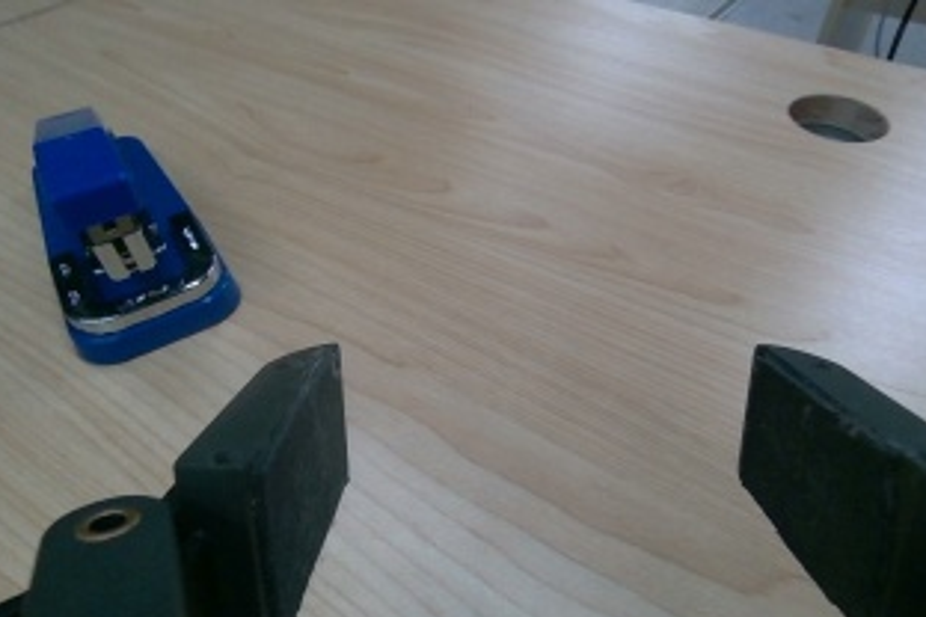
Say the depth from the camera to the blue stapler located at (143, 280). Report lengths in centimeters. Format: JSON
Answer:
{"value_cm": 22.4}
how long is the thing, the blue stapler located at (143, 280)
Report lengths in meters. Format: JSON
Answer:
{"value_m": 0.088}
